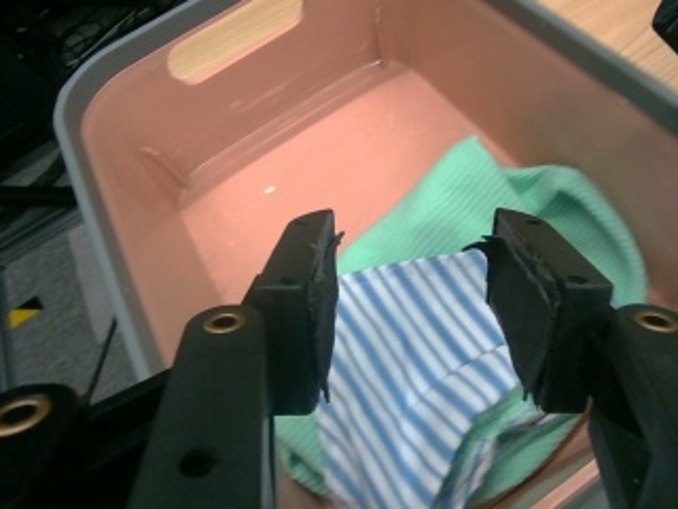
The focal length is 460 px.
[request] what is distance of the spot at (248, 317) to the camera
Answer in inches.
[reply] 3.0 in, roughly.
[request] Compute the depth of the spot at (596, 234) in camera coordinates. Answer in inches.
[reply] Roughly 7.5 in from the viewpoint.
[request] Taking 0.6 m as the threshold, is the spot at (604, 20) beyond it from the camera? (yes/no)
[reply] no
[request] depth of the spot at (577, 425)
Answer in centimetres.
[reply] About 18.2 cm.
